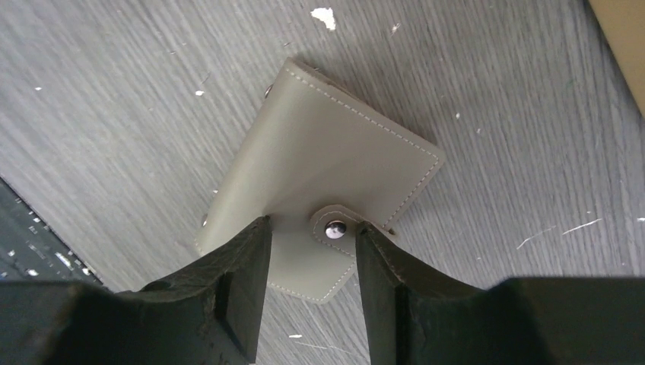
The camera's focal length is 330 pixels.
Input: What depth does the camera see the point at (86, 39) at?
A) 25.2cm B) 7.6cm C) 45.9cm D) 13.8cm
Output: D
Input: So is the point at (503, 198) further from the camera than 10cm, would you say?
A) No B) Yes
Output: B
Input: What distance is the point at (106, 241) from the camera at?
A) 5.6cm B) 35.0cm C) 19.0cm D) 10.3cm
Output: C
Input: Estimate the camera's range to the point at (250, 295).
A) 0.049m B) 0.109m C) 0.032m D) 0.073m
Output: B
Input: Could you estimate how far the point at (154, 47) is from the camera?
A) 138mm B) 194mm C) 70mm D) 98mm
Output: A
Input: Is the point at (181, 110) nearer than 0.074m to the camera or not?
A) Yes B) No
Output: B
